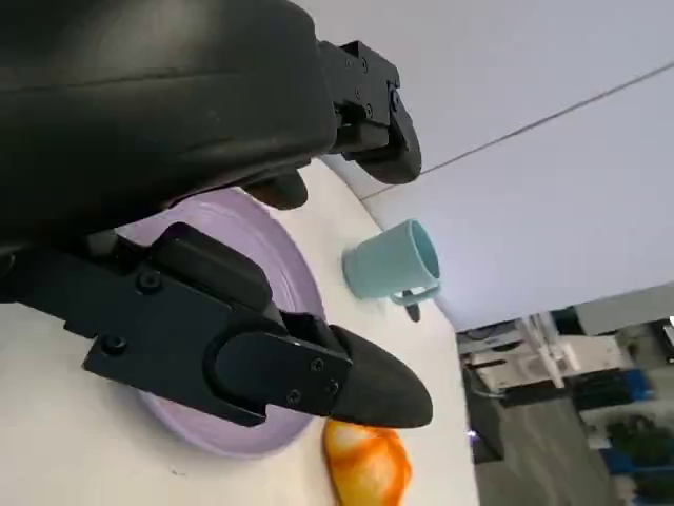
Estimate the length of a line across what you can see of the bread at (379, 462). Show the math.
True size ~ 7.6 cm
Opposite edges: (326, 462), (410, 462)
Size in pixels = 410 - 326 = 84 px
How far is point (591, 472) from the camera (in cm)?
460.3
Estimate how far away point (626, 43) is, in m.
0.421
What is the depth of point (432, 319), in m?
0.746
